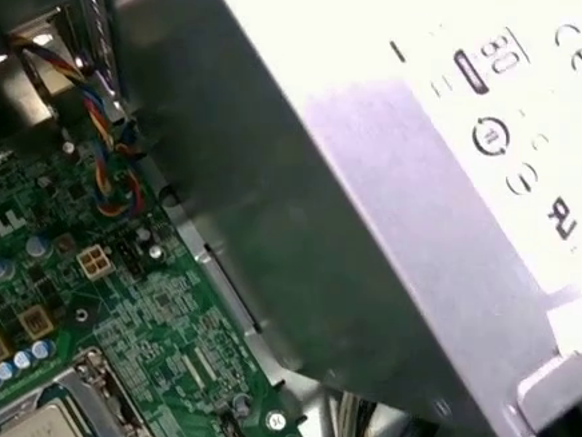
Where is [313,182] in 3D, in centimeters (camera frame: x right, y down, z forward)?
(0.3, -0.6, 9.0)

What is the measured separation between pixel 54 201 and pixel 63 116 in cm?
3.3

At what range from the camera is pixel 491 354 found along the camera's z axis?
0.081 metres

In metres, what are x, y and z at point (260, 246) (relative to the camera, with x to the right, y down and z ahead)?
(-0.008, 0.008, 0.145)

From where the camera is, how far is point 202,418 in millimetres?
202

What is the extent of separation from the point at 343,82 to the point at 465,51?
0.071 feet

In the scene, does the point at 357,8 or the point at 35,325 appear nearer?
the point at 357,8

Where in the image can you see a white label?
[458,112]

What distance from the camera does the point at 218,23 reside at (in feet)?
0.291

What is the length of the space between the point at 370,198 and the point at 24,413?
167 mm

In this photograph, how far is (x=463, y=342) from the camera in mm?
80

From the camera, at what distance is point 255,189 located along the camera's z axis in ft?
0.393

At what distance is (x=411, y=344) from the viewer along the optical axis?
8.9cm

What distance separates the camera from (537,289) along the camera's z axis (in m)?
0.084

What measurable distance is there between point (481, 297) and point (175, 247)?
151 millimetres

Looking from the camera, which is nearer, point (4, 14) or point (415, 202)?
point (415, 202)

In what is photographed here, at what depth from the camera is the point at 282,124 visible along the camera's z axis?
0.088 meters

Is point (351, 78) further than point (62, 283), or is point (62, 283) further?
point (62, 283)
